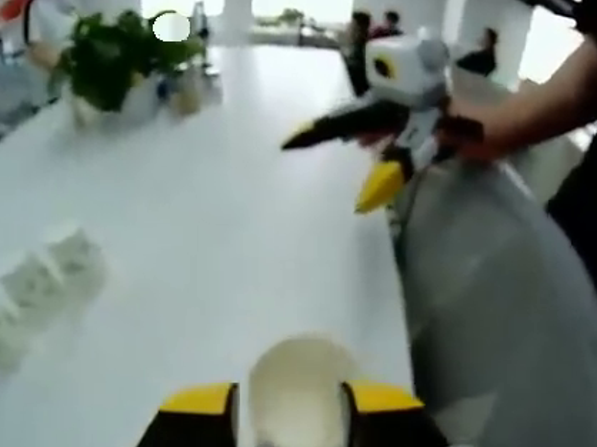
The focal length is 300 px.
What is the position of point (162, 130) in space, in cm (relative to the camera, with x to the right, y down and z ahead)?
(-30.1, -21.5, 61.3)

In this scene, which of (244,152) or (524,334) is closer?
(524,334)

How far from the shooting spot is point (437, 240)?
1.089ft

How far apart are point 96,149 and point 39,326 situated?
1.468 feet

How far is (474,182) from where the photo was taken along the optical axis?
1.026ft

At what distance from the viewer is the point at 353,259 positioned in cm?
36.4

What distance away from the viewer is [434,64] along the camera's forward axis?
0.234 m

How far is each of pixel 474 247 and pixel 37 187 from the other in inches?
28.63

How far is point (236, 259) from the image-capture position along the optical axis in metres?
0.348

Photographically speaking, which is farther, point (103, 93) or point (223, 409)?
point (103, 93)

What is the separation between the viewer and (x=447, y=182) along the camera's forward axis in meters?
0.349

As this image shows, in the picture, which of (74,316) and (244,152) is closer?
(74,316)

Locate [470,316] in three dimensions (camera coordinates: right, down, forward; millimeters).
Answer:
(173, 87, 258)

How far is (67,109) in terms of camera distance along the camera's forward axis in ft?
2.637

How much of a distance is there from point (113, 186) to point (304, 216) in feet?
1.071

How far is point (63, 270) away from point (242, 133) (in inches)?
17.76

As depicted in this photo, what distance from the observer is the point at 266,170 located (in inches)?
19.71

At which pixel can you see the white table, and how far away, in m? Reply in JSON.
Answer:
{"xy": [194, 232], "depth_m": 0.376}
